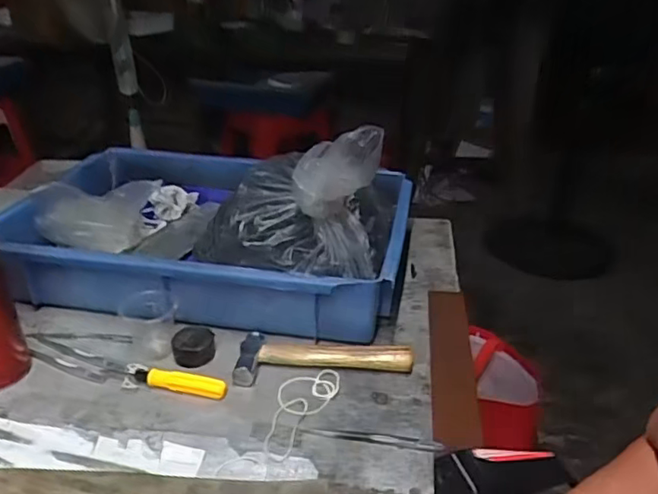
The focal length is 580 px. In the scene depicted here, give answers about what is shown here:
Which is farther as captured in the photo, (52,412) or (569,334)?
(569,334)

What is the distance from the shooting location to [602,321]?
1.847 meters

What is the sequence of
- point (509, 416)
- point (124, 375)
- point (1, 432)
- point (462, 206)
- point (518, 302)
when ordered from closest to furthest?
point (1, 432)
point (124, 375)
point (509, 416)
point (518, 302)
point (462, 206)

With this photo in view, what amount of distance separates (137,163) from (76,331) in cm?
32.2

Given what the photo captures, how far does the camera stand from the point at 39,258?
0.564 meters

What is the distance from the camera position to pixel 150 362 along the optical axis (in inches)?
21.07

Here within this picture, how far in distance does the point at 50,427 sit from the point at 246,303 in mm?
193

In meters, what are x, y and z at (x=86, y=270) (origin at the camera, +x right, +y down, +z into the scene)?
(-0.237, 0.023, 0.565)

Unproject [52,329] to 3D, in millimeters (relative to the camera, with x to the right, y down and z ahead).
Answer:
(-279, 83, 581)

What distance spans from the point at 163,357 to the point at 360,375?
18.6cm

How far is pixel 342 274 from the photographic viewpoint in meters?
0.523

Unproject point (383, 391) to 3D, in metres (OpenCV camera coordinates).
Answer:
(0.047, 0.126, 0.503)

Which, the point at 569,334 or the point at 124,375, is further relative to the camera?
the point at 569,334

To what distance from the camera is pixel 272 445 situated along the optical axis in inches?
17.65

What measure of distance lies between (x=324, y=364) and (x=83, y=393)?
0.211m

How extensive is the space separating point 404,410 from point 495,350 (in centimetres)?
82.8

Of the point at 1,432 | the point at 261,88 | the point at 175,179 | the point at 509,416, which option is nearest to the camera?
the point at 1,432

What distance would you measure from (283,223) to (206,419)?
0.186 metres

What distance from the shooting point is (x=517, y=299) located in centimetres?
177.9

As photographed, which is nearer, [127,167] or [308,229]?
[308,229]

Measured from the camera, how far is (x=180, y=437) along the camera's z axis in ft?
1.492

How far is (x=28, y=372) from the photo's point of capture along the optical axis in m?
0.526

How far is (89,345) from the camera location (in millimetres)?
559
